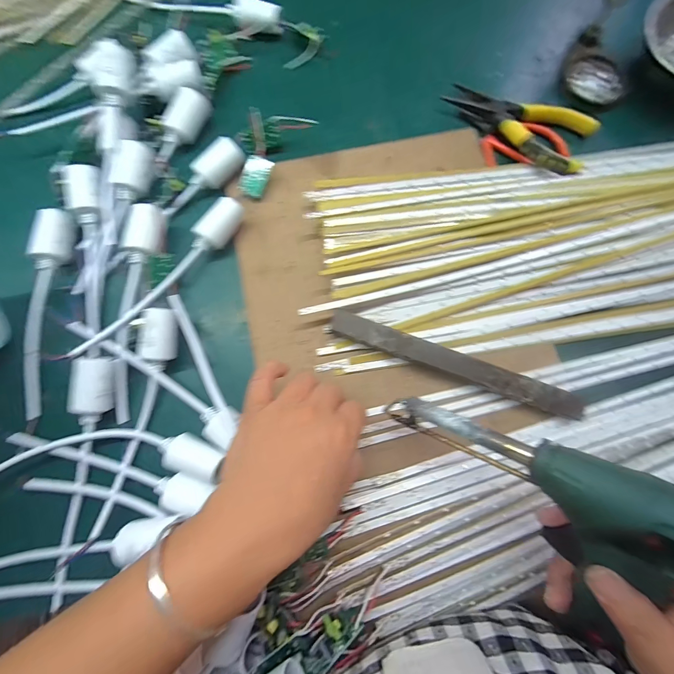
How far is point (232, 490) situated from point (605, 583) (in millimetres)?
213

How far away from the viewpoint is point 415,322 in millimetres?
300

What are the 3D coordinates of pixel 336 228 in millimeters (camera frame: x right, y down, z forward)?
(0, -98, 295)

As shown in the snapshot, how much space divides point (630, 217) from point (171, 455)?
445 mm

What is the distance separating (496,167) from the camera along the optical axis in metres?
0.327

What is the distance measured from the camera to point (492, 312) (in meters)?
0.300

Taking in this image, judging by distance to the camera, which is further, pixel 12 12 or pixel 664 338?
pixel 12 12

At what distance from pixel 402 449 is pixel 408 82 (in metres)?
0.380

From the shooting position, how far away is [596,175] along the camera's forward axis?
1.022 feet

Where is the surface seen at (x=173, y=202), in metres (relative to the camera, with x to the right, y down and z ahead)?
(-0.157, -0.129, 0.314)

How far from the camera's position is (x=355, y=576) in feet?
0.812

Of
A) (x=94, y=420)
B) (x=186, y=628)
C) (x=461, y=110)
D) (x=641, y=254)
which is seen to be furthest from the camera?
(x=461, y=110)

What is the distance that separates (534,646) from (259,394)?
217 mm

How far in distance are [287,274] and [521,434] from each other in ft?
0.820

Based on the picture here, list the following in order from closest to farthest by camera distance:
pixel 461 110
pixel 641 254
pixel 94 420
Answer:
pixel 94 420, pixel 641 254, pixel 461 110

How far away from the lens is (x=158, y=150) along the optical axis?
12.76 inches

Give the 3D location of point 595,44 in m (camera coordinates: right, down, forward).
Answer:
(0.276, -0.313, 0.351)

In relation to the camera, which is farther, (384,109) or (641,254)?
(384,109)

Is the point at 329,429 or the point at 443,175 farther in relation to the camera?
the point at 443,175

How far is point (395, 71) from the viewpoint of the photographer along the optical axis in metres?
0.358

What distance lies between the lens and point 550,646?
0.188 metres

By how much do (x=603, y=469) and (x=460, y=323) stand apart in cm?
15.3

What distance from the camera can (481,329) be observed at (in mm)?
296
